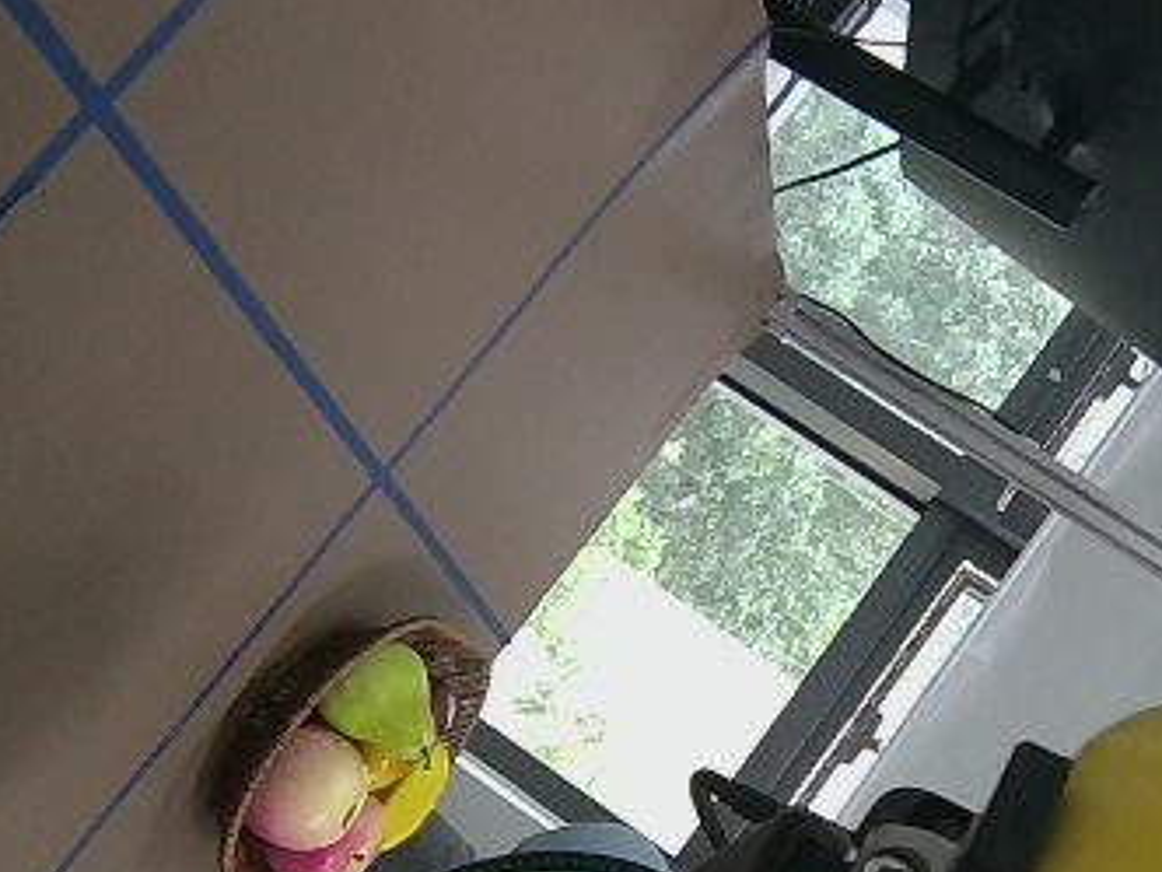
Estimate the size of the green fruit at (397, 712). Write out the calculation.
Real span ~ 6.8 cm
Edge pixels: (353, 668), (425, 740)
Span in pixels = sqrt((425 - 353)**2 + (740 - 668)**2) = 102 px
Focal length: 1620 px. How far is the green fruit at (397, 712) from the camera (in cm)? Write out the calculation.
Distance = focal length * real span / span in pixels = 1620 * 6.8 / 102 = 108.0 cm
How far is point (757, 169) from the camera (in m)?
1.24
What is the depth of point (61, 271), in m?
0.66
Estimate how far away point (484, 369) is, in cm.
104.2
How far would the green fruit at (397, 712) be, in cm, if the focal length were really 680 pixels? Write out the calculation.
Distance = focal length * real span / span in pixels = 680 * 6.8 / 102 = 45.3 cm
